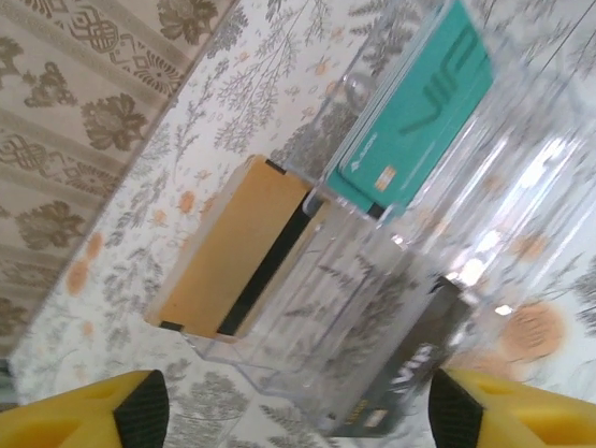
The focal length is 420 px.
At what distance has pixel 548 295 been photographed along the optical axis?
0.695ft

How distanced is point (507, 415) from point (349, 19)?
33.2 centimetres

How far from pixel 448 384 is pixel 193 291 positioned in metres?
0.13

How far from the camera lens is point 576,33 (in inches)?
9.47

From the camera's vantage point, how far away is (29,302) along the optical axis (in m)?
0.51

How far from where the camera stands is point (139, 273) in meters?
0.40

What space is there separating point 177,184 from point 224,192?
227mm

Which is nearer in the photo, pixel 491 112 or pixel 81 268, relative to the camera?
pixel 491 112

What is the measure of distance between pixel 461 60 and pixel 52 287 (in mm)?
489

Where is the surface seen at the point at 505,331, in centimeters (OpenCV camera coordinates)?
(10.8, 5.6, 21.8)

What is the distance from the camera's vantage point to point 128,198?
438 mm

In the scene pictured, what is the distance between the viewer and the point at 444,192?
0.839 feet

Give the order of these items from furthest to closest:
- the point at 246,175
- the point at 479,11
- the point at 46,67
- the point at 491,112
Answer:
1. the point at 46,67
2. the point at 479,11
3. the point at 491,112
4. the point at 246,175

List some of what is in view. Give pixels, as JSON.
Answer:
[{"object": "clear compartment tray", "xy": [522, 192]}]

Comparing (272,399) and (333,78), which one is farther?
(333,78)

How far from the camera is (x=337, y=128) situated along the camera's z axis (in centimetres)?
31.3

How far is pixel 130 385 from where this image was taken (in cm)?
8.1

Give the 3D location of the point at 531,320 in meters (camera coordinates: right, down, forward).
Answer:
(0.119, 0.049, 0.213)
